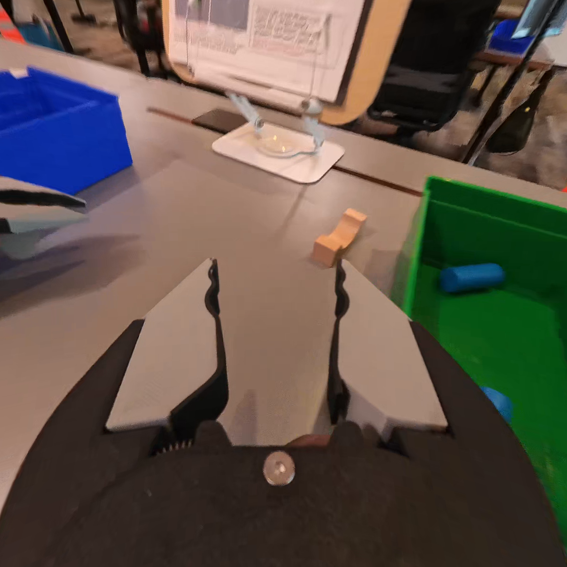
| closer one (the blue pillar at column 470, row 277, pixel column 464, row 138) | the blue pillar at column 470, row 277 |
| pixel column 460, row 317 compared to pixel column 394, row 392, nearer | pixel column 394, row 392 |
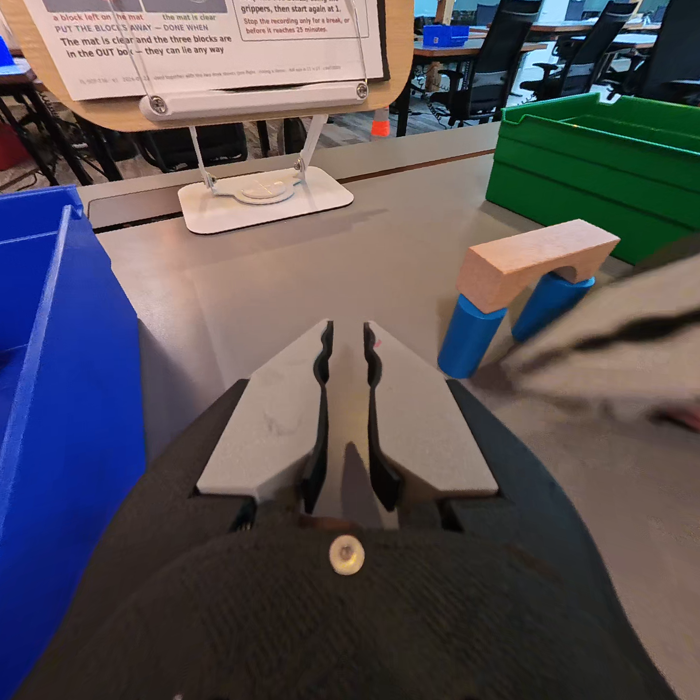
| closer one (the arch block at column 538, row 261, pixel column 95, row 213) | the arch block at column 538, row 261 |
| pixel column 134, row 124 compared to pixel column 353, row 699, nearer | pixel column 353, row 699 |
